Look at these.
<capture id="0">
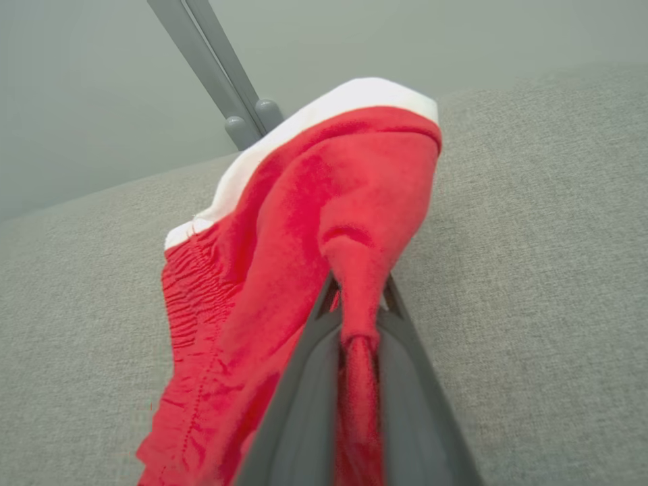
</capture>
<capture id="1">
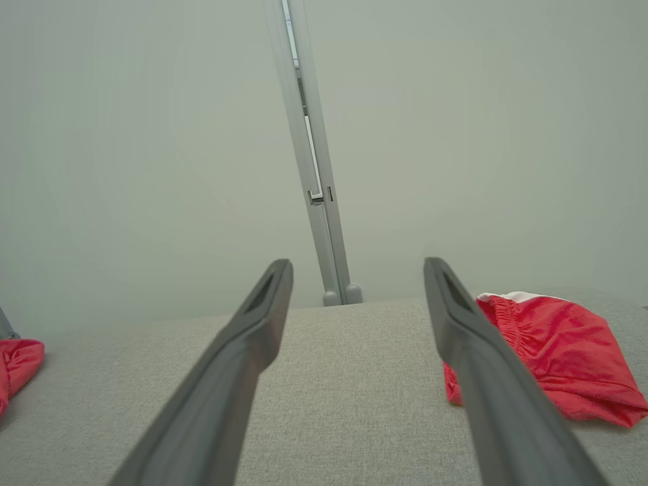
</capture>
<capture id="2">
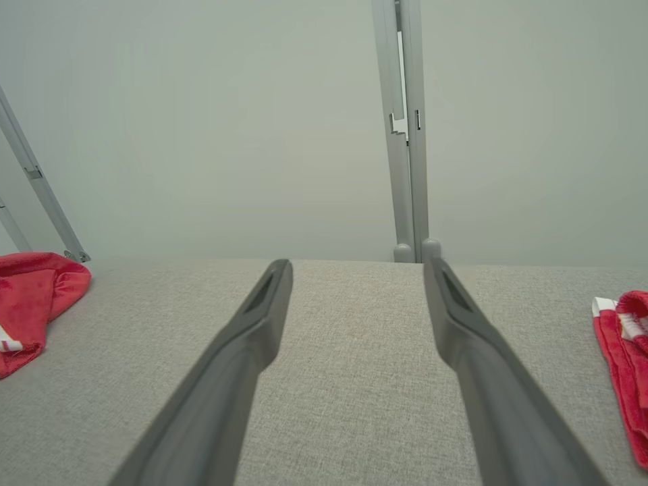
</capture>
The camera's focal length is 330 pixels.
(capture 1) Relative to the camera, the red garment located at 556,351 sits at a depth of 27.4 cm.
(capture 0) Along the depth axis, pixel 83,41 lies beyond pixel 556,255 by 30.6 cm.
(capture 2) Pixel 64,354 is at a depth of 32.7 cm.
